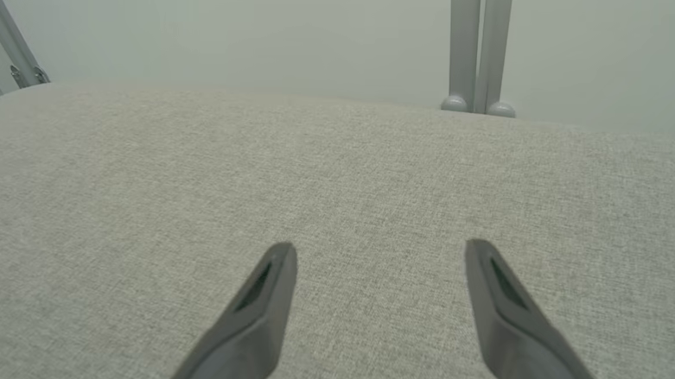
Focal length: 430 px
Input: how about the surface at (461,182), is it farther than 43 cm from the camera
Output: Nope
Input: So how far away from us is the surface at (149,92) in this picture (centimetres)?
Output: 45.3 cm
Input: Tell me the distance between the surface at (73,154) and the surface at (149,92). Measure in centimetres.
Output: 13.4 cm
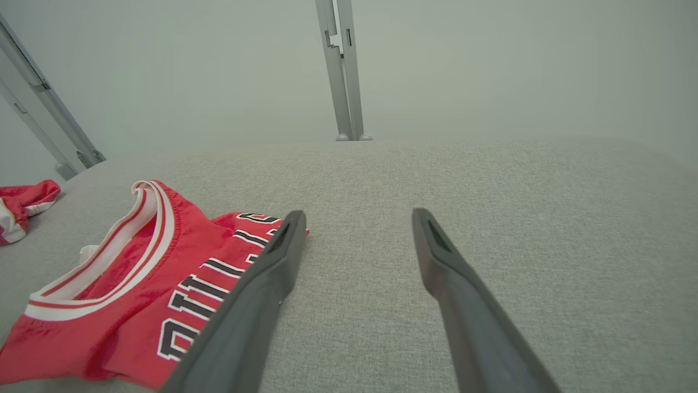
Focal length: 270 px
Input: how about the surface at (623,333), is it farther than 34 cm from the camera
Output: Nope
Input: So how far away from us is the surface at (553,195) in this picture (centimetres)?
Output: 29.5 cm
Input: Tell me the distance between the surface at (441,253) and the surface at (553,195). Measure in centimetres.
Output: 29.2 cm
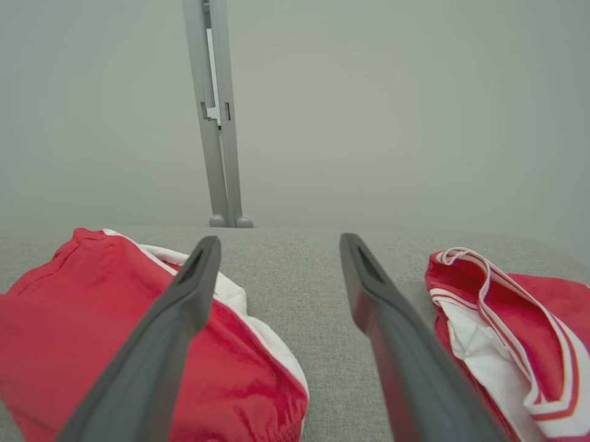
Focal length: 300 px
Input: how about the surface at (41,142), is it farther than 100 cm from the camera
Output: Nope
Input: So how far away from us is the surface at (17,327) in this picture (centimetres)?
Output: 19.6 cm
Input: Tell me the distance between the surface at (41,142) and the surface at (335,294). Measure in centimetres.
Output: 78.4 cm
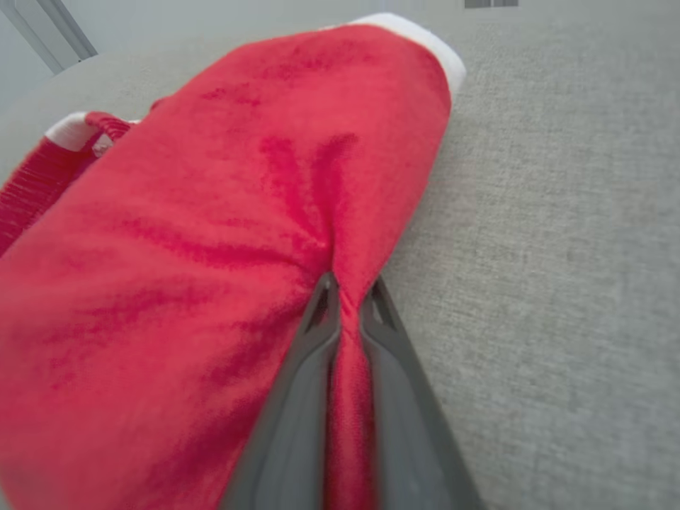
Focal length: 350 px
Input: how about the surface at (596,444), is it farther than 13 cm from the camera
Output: Nope
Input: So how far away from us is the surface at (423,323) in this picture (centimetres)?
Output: 10.5 cm
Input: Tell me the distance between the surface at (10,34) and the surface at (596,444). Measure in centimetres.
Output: 124.8 cm
